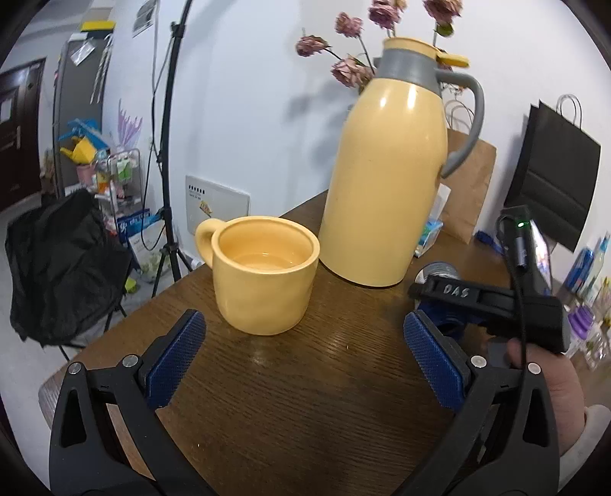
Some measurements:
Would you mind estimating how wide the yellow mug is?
Roughly 3.3 inches
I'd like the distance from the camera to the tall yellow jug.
Roughly 8.4 inches
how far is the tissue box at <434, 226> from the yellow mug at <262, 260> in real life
Roughly 12.3 inches
